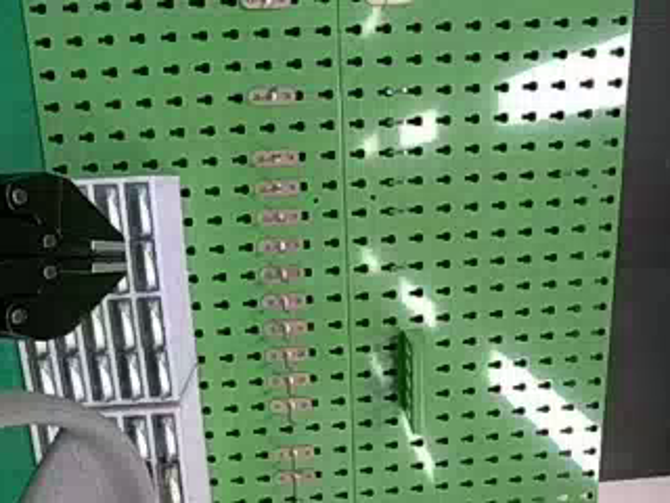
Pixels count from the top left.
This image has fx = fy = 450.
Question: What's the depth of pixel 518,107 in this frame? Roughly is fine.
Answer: 31 in from the camera.

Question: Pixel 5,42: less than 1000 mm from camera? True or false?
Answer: True.

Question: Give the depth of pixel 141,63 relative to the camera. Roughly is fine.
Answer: Close to 28 in.

